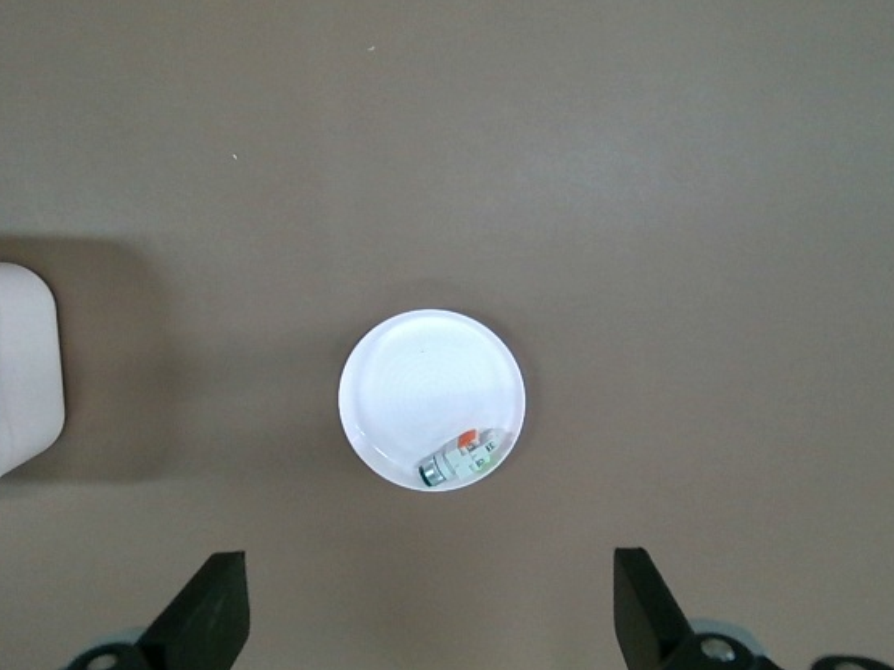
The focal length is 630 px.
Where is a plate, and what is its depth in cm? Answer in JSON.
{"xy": [430, 376], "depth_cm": 62.8}
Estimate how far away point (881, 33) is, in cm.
57.1
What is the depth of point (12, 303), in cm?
55.2
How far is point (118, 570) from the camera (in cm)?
67.2
